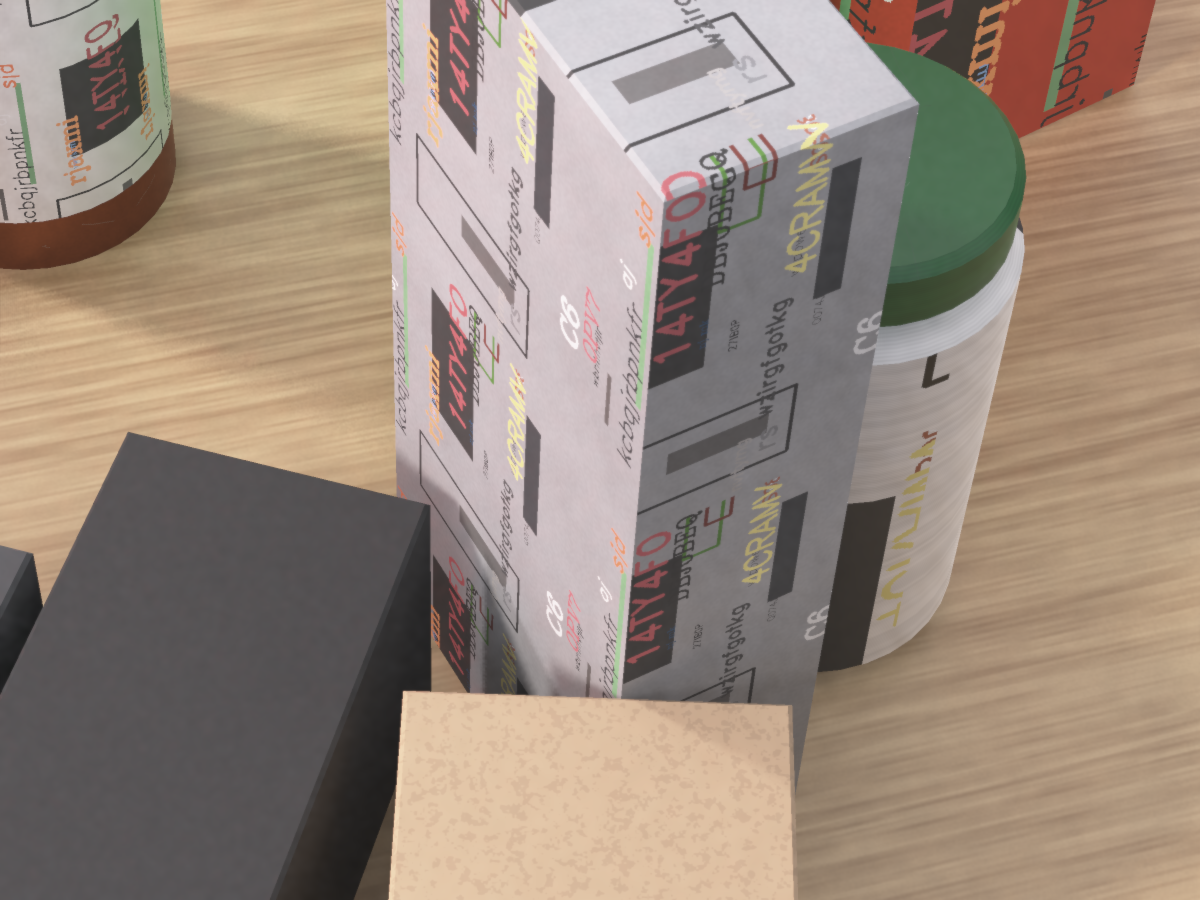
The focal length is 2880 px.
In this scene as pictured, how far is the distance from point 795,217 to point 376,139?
0.268m

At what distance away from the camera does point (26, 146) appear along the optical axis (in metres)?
0.600

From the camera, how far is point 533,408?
0.466 m

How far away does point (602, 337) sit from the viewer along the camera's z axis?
426 millimetres

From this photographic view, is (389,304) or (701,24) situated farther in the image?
(389,304)

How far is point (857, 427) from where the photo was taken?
0.456m

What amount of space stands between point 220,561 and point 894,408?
121 millimetres

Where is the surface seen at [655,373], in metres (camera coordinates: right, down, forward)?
(0.008, -0.011, 0.416)

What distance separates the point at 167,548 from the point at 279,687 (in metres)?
0.036

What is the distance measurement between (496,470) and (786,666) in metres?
0.062

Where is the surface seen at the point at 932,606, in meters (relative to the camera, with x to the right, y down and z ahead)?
(0.066, 0.031, 0.570)

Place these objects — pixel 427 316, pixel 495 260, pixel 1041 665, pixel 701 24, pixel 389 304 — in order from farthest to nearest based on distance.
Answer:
pixel 389 304, pixel 1041 665, pixel 427 316, pixel 495 260, pixel 701 24

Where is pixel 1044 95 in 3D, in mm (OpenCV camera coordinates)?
(102, -81, 660)

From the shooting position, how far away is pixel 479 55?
1.407ft

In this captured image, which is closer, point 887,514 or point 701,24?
point 701,24

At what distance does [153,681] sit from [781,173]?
0.159m

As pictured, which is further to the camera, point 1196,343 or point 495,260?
point 1196,343

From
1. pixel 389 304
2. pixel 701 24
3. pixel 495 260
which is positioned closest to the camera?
pixel 701 24

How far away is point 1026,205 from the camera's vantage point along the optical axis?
0.655m

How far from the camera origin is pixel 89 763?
0.480 m

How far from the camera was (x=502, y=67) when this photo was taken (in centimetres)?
42.2

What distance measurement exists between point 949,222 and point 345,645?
0.126m

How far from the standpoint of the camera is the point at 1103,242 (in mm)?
648
